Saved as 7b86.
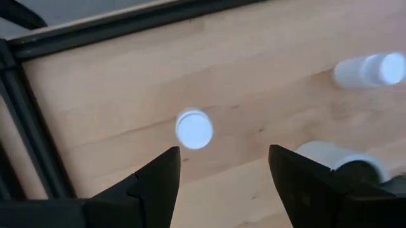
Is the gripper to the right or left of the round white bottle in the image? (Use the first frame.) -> left
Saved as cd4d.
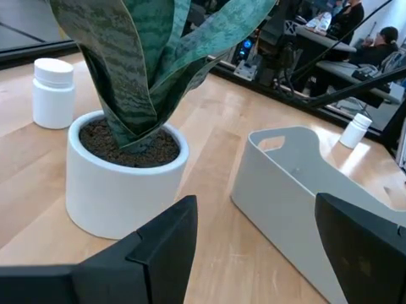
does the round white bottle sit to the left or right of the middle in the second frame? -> left
